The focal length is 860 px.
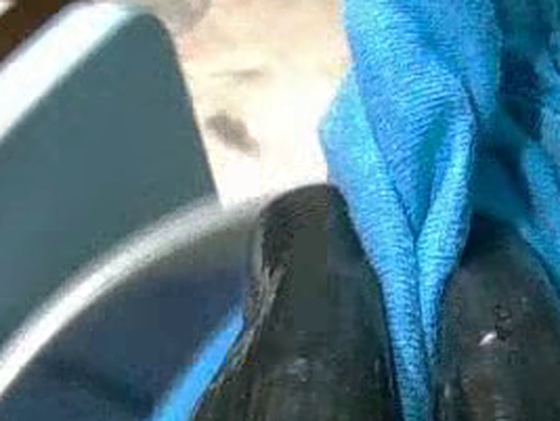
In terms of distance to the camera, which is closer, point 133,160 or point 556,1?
point 556,1

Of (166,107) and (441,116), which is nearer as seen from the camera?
(441,116)

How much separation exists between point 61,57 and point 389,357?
1.133 feet

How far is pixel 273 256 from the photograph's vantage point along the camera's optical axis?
78mm

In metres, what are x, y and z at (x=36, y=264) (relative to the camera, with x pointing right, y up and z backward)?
(-0.101, -0.022, -0.361)

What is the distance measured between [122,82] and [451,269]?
35.9cm

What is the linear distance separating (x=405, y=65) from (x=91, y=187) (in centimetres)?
32.7

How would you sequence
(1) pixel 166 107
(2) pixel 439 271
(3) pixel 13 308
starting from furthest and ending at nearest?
(1) pixel 166 107 → (3) pixel 13 308 → (2) pixel 439 271

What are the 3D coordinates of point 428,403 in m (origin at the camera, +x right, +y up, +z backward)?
(0.012, -0.016, -0.069)

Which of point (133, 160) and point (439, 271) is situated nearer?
point (439, 271)

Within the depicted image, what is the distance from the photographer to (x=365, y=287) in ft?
0.241

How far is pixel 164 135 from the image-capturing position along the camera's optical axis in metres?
0.450

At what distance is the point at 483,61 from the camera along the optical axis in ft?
0.275

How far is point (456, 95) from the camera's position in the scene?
0.080 m

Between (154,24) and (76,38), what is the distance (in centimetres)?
5.2

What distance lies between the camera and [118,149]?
0.412 meters

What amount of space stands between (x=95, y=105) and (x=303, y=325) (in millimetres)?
344

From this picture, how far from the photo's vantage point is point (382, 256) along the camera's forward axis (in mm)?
75

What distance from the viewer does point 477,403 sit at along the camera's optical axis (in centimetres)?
6.3

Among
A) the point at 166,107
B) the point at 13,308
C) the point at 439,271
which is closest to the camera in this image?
the point at 439,271

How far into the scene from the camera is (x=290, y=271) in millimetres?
74

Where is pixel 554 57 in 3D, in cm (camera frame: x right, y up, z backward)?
(3.1, 1.7, -9.3)

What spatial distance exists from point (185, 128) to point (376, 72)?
15.55 inches
